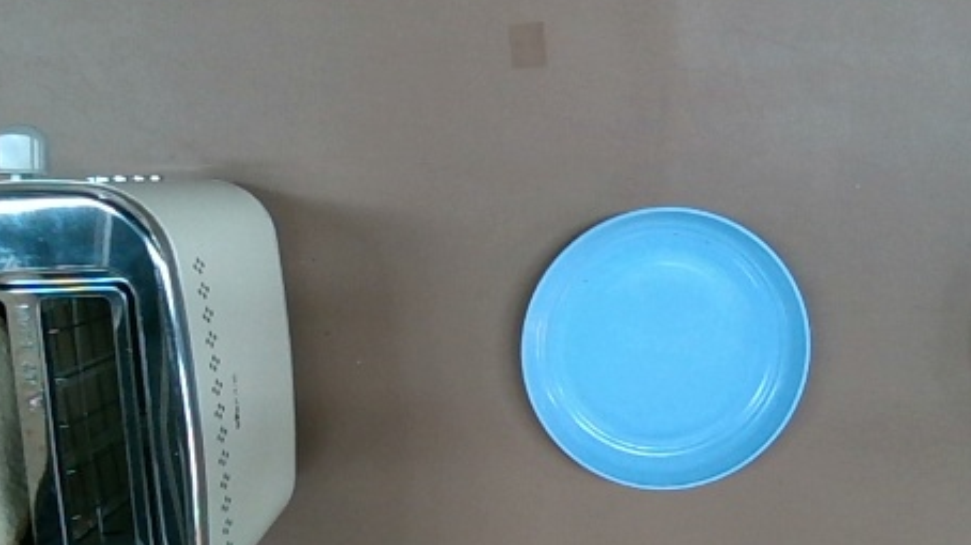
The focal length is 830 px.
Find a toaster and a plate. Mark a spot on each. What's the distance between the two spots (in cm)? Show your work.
Toaster: at (135, 287), depth ≈ 40.1 cm
Plate: at (668, 340), depth ≈ 58.4 cm
Difference across the image ≈ 28.9 cm
Depth difference = 58.4 − 40.1 = 18.3 cm
Distance = √(difference across the image² + depth difference²) = √(28.9² + 18.3²) = 34.2 cm
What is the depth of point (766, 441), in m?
0.581
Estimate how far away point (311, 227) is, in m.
0.576
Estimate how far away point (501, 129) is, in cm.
56.8
